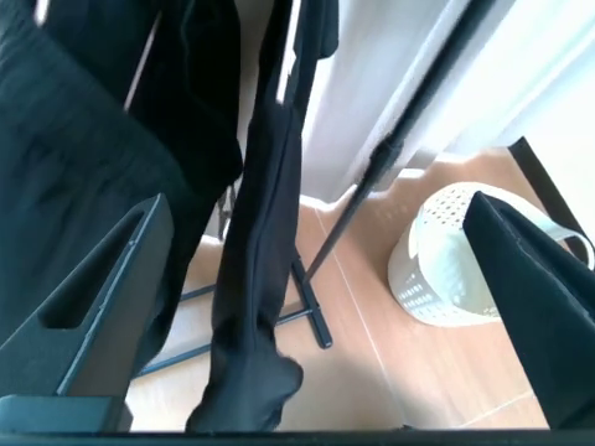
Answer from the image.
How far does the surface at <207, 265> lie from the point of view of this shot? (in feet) ~4.1 ft
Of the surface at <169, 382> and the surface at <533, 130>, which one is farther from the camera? the surface at <533, 130>
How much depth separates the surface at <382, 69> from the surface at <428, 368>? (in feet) ~1.4 ft
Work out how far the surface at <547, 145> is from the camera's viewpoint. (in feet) ~4.7 ft
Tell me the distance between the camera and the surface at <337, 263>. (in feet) ~4.3 ft
